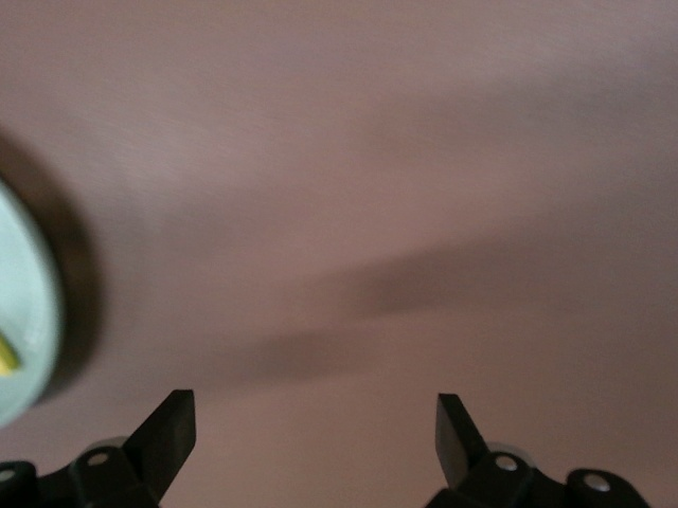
Give me the depth of the spot at pixel (x=145, y=279).
a: 2.9 cm
b: 5.8 cm
c: 23.8 cm
d: 11.7 cm
-> c
Where along the depth axis is the spot at pixel (x=424, y=284), counting from the camera?
a: 23.2 cm
b: 43.0 cm
-> a
Do you think the spot at pixel (x=285, y=432) or the spot at pixel (x=590, y=139) is closer to the camera?
a: the spot at pixel (x=285, y=432)
b: the spot at pixel (x=590, y=139)
-> b
distance camera the spot at pixel (x=350, y=202)
a: 13.7 cm
b: 22.1 cm
-> b
If you measured from the camera, would the spot at pixel (x=267, y=104) or the spot at pixel (x=595, y=402) be closer?
a: the spot at pixel (x=267, y=104)
b: the spot at pixel (x=595, y=402)
-> a
